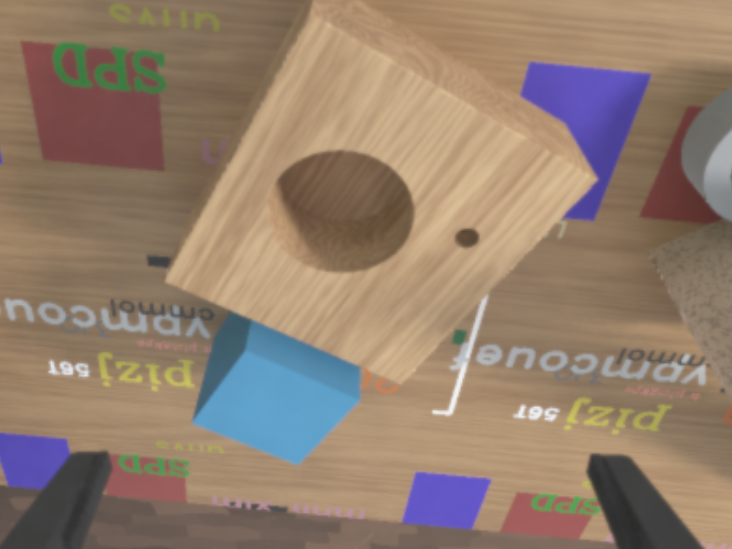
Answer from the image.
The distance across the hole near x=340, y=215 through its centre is 4.9 centimetres.
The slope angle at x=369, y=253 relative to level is 90°.
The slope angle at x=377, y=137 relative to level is 0°.
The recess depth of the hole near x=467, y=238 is 0.9 centimetres.
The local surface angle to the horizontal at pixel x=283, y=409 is 0°.
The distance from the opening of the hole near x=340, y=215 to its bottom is 3.2 centimetres.
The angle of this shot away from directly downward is 39°.
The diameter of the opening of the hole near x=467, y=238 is 0.8 centimetres.
